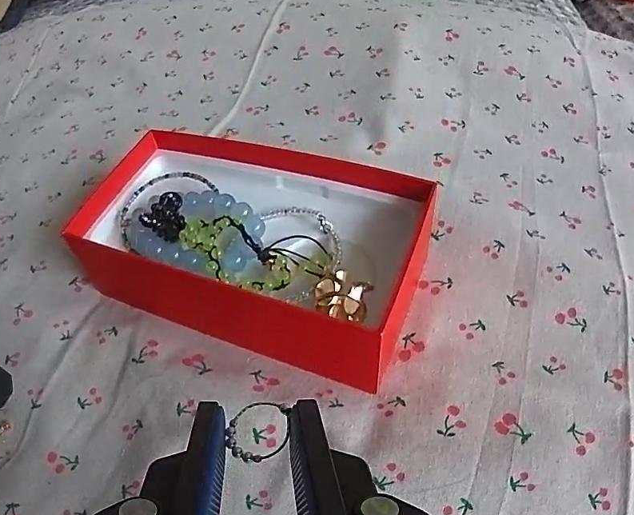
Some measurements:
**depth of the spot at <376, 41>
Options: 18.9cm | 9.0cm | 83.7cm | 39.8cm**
39.8cm

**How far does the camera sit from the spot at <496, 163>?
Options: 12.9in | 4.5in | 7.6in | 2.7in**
12.9in

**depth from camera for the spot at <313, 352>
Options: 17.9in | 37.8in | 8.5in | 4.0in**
8.5in

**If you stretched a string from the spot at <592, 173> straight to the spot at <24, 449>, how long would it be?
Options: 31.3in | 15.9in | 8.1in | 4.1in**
15.9in

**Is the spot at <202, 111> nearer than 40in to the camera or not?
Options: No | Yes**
Yes

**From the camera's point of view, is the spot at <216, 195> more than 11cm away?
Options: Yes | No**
Yes

